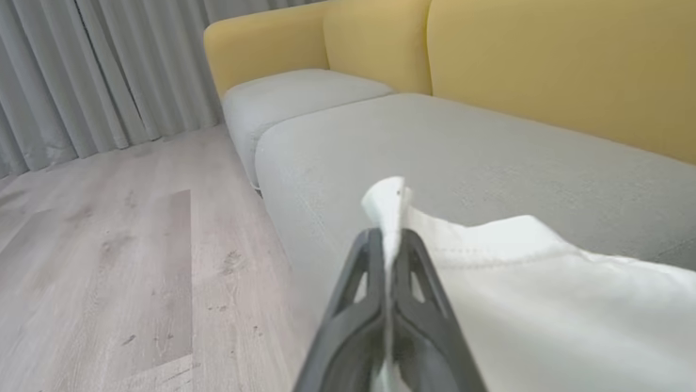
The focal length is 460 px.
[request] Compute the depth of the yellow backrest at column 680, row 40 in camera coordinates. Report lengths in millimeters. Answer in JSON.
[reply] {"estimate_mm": 652}
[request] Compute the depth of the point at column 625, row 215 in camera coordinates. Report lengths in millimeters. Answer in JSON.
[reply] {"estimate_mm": 522}
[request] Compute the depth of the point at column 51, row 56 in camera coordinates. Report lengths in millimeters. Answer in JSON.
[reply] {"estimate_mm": 2952}
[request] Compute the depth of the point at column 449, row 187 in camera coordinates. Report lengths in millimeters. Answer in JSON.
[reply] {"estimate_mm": 662}
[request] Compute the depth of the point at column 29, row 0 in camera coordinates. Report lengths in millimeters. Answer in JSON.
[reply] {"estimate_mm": 2835}
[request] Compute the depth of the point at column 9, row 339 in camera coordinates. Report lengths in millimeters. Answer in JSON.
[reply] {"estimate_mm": 1223}
